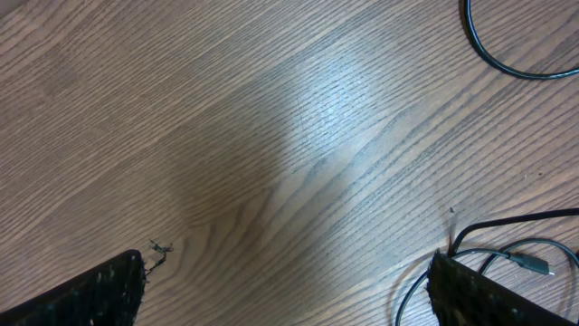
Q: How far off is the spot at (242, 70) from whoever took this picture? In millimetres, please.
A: 260 millimetres
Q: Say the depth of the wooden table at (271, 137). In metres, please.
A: 0.264 metres
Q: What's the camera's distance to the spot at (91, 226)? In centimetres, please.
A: 27.5 centimetres
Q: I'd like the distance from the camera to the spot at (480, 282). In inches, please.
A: 2.8 inches
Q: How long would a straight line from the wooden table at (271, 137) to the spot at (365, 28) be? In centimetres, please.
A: 12.4 centimetres
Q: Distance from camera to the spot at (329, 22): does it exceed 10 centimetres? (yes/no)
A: Yes
